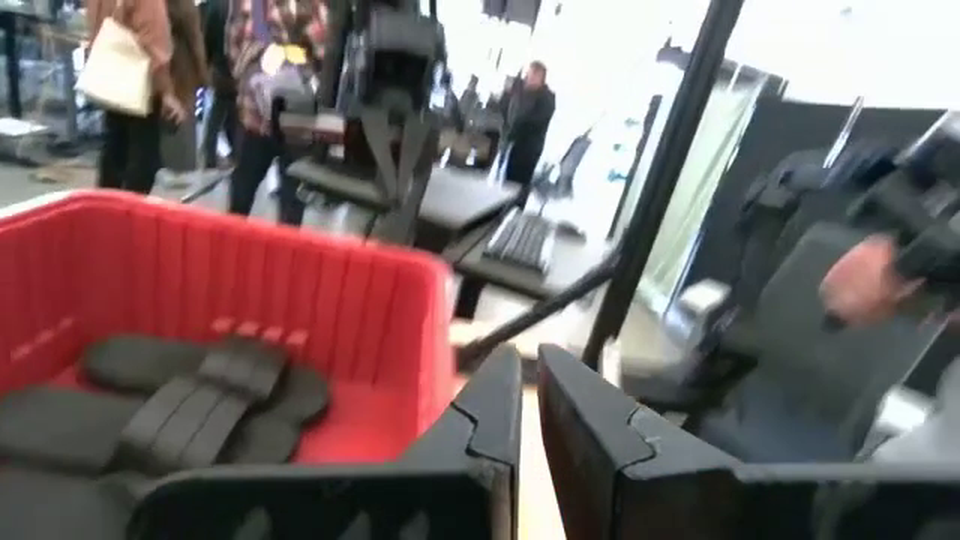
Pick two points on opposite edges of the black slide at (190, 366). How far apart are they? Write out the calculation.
Physical size ≈ 26.6 cm
Edges: (87, 348), (327, 390)
Size in pixels = √((327 − 87)² + (390 − 348)²) = 244 px
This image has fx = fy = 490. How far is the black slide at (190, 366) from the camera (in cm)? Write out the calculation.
Depth = focal length × physical size / size in pixels = 490 × 26.6 / 244 = 53.4 cm
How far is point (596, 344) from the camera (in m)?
0.78
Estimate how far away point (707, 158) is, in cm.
372.8
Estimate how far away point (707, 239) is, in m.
3.58
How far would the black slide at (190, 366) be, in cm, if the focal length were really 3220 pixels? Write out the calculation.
Depth = focal length × physical size / size in pixels = 3220 × 26.6 / 244 = 351.0 cm
